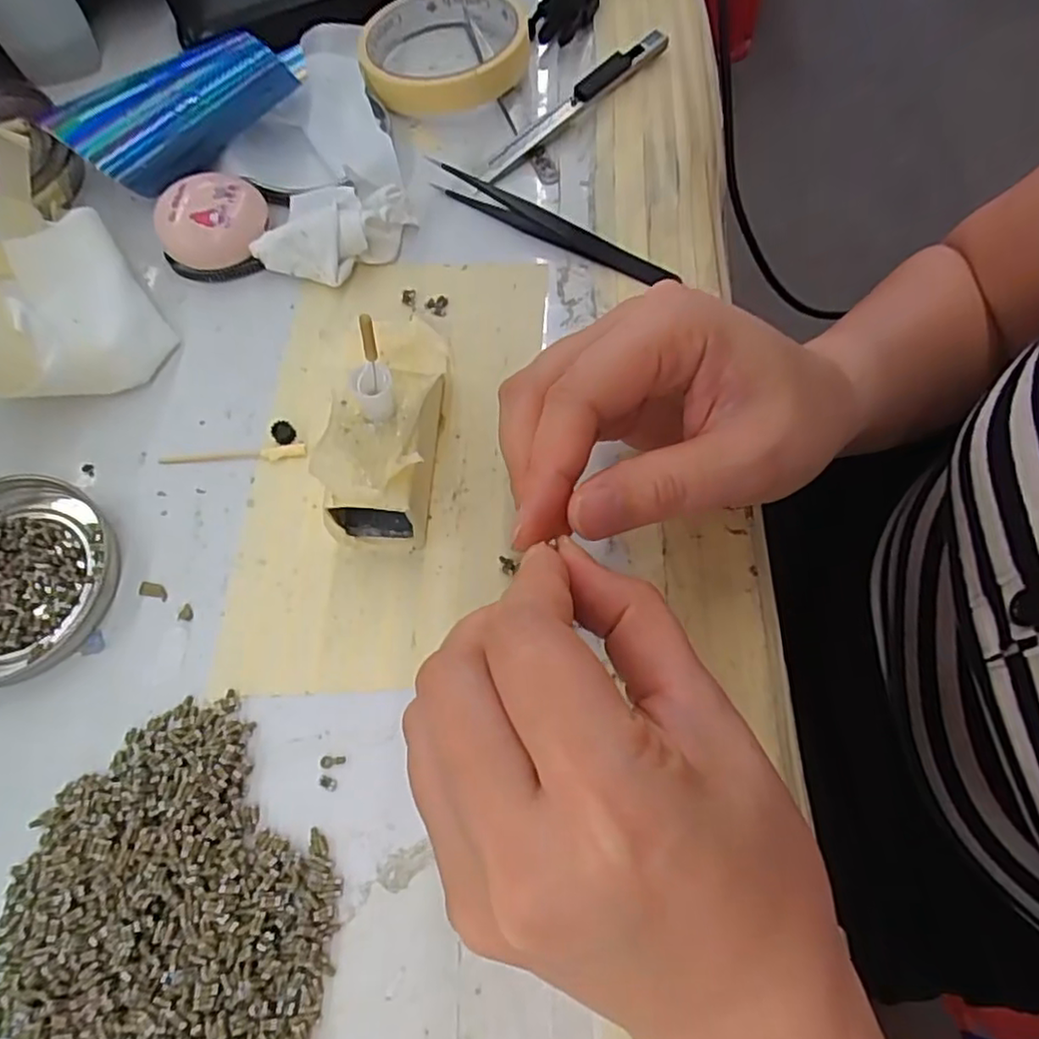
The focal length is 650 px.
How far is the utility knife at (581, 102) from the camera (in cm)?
32.7
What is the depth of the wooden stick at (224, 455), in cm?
26.2
